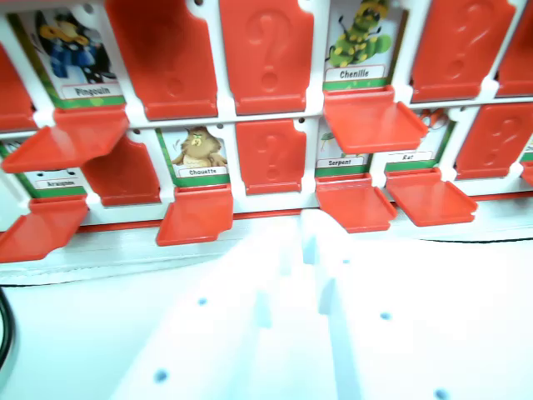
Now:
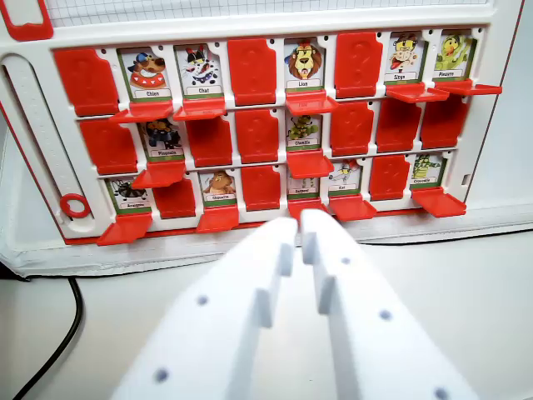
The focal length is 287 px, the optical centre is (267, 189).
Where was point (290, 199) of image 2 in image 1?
[319, 177]
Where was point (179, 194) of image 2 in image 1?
[127, 168]
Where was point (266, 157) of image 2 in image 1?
[285, 102]
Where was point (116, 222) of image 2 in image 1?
[30, 212]
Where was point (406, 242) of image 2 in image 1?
[493, 239]
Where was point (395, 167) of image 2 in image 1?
[514, 125]
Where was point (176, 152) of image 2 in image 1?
[110, 89]
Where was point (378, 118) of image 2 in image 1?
[518, 24]
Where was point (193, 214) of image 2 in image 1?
[157, 200]
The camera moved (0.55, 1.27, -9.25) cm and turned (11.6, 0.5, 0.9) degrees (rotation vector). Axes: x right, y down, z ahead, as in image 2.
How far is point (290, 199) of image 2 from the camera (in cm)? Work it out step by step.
In image 1: (319, 177)
Lens distortion: small
With the camera's turn undone = (319, 177) rotated by (-11.6, -0.5, -0.9) degrees = (317, 235)
Disparity in y = 235 - 199 = 36 px
Pixels from centre = 235 - 189 = 46 px
Depth = (focal length × move down - pixels from centre × move ahead) / disparity = (287 × 1.27 - 46 × (-9.25)) / 36 = (364.49 - (-425.5)) / 36 = 789.99 / 36 = 21.9 cm
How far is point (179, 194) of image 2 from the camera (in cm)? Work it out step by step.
In image 1: (127, 168)
Lens distortion: small
With the camera's turn undone = (127, 168) rotated by (-11.6, -0.5, -0.9) degrees = (123, 229)
Disparity in x = 123 - 179 = -56 px
Pixels from centre = 123 - 267 = -144 px
Depth = (focal length × move right - pixels from centre × move ahead) / disparity = (287 × 0.55 - (-144) × (-9.25)) / (-56) = (157.85 - 1332) / (-56) = -1174.15 / (-56) = 21.0 cm
